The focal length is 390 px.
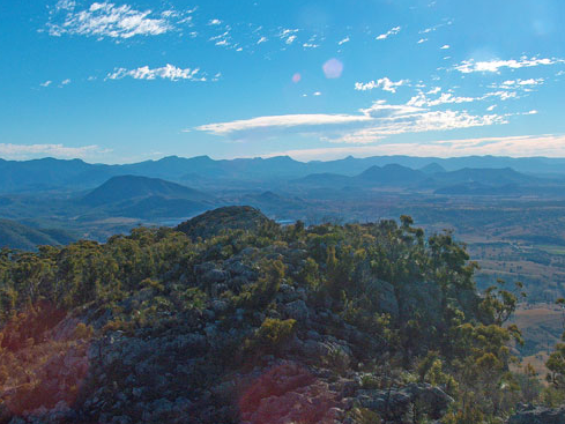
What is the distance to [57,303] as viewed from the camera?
27234mm

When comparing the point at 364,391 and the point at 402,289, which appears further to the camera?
the point at 402,289

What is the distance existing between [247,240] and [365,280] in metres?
11.2

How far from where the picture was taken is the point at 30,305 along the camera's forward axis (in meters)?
25.6

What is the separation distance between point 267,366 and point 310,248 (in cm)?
1526

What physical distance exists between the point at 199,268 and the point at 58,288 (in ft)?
35.1

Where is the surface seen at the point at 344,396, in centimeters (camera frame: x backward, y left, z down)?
(-1492, -237, 708)

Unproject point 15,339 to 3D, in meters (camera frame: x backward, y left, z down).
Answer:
(-23.02, 15.76, 7.56)

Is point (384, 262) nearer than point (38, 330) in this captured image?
No

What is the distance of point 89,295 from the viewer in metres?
27.9

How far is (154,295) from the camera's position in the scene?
24.9m

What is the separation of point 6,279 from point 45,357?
44.4 ft

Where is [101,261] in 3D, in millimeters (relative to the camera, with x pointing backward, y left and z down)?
(-29460, 13661, 3819)

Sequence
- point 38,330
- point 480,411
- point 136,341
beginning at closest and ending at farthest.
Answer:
point 480,411 → point 136,341 → point 38,330

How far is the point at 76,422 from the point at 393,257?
2542 centimetres

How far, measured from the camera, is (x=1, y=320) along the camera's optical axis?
943 inches

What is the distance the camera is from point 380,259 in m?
31.3

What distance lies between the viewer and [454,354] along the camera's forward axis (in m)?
24.8

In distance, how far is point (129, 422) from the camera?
46.0ft

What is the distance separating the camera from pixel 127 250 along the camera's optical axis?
112 ft

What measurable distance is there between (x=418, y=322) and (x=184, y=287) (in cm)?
1565

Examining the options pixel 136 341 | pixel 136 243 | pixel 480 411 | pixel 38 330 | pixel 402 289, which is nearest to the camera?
pixel 480 411

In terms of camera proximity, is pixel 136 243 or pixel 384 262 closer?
pixel 384 262
